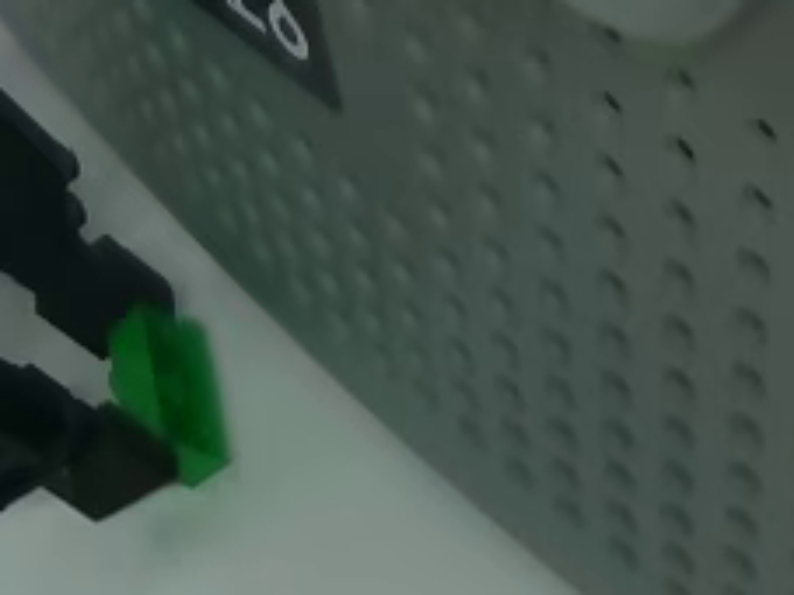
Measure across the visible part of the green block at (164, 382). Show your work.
Physical span ≈ 3.2 cm
Opposite edges: (147, 308), (188, 485)
Span in the image = sqrt((188 - 147)^2 + (485 - 308)^2) = 182 px
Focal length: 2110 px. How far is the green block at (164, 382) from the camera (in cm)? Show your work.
Depth = focal length * physical span / span in the image = 2110 * 3.2 / 182 = 37.1 cm
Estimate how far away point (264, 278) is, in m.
0.366
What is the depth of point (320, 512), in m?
0.364
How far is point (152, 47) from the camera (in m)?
0.339
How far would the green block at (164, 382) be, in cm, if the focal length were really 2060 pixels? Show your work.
Depth = focal length * physical span / span in the image = 2060 * 3.2 / 182 = 36.2 cm
